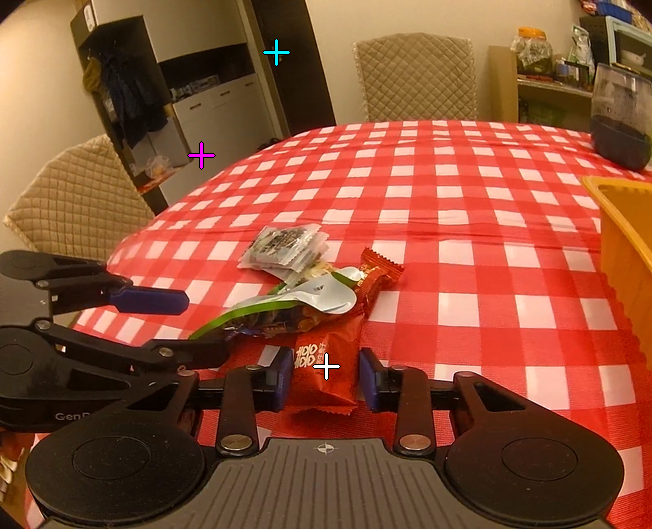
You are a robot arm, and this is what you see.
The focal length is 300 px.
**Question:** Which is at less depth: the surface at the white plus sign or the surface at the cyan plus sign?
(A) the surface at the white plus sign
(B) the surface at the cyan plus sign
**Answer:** A

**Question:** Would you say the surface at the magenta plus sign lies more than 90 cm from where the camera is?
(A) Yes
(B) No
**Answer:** A

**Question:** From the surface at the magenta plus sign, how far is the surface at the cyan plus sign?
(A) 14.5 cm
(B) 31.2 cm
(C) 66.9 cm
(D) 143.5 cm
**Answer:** D

